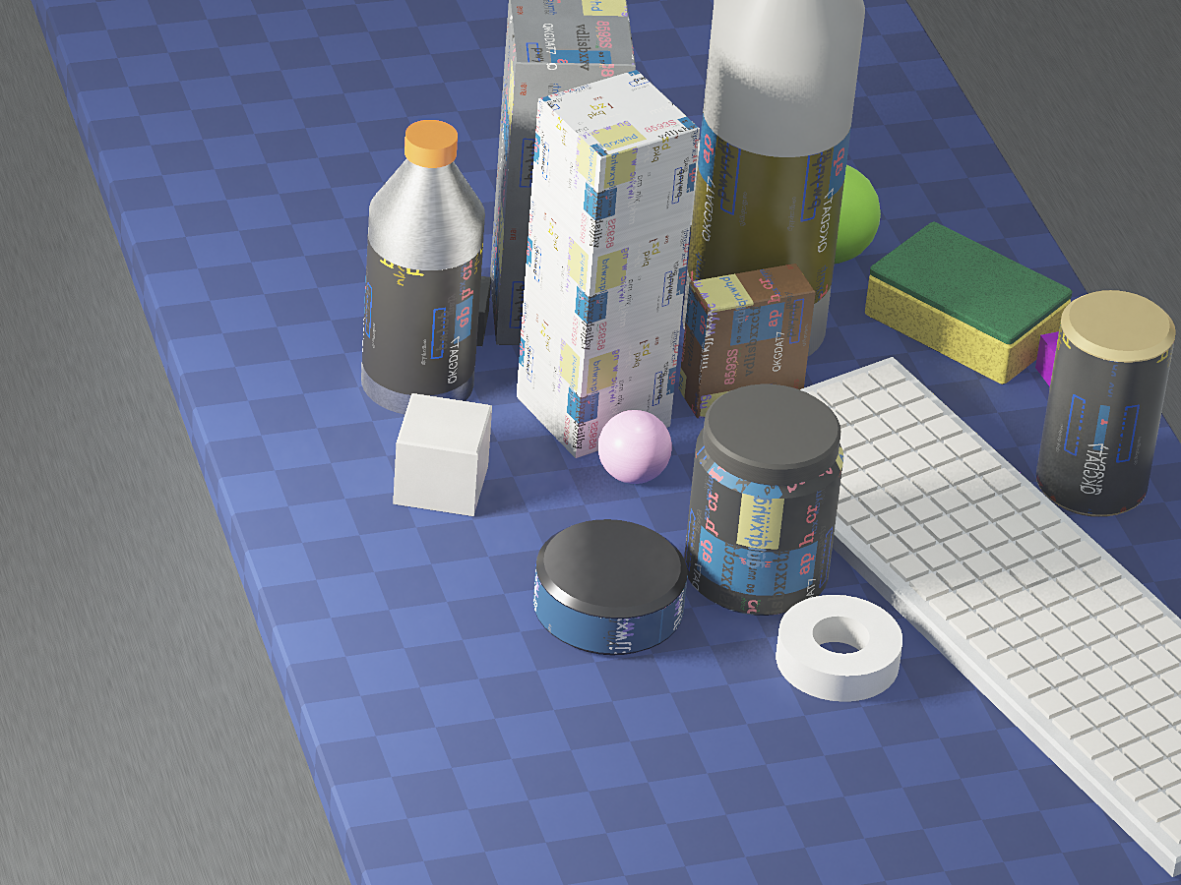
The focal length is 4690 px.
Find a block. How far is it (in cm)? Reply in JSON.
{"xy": [442, 454], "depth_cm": 267.5}
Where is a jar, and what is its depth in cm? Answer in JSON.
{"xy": [764, 500], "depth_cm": 258.9}
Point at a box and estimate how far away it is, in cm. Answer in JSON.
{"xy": [605, 257], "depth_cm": 266.4}
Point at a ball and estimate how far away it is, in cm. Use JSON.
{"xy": [635, 446], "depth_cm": 270.5}
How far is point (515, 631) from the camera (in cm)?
262.3
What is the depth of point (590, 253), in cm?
265.9
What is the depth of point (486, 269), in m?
2.89
